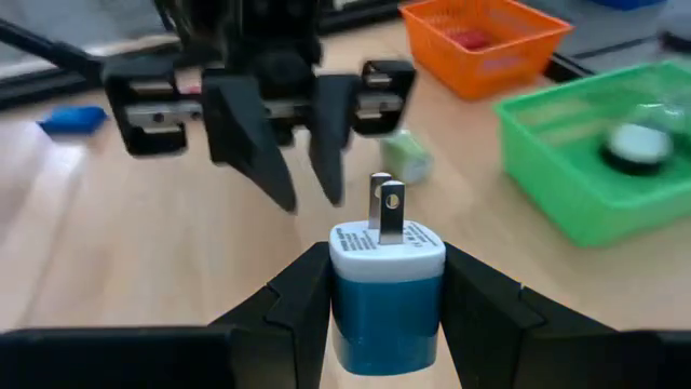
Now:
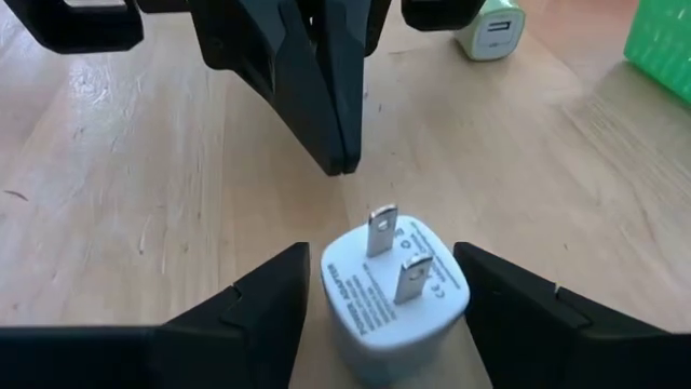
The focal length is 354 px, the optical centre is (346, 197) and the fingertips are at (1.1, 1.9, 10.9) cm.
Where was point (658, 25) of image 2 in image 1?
[523, 144]
